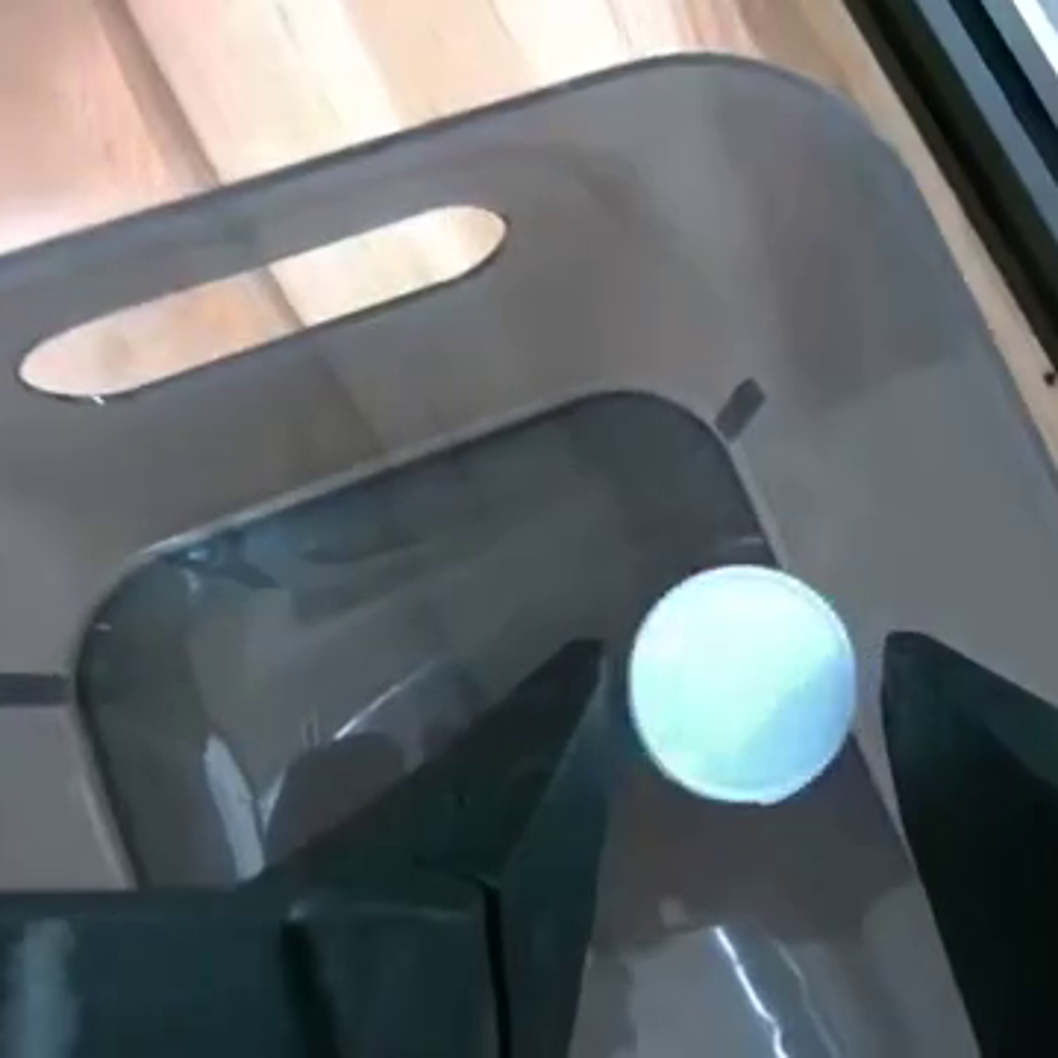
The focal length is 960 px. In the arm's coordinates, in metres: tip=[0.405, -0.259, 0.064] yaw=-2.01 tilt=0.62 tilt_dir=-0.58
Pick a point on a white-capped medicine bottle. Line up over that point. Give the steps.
White-capped medicine bottle: at (742, 683)
Where the gripper would land: (768, 686)
Error right in the image ≈ -0.004 m
Error up in the image ≈ 0.001 m
Image right, in the arm's axes = (cos(yaw), sin(yaw)) = (cos(-2.01), sin(-2.01)) = (-0.425, -0.905)
Image up, in the arm's axes = (-sin(yaw), cos(yaw)) = (0.905, -0.425)
Move = error right × image right + error up × image up = -0.004 × (-0.425, -0.905) + 0.001 × (0.905, -0.425) = (0.003, 0.003) m
New position = tip + move = (0.405, -0.259) + (0.003, 0.003) = (0.408, -0.256) m
Length of the move = √(0.003² + 0.003²) = 0.004 m
Lined up before moving (within 0.02 m)? 0.004 < 0.02, so yes
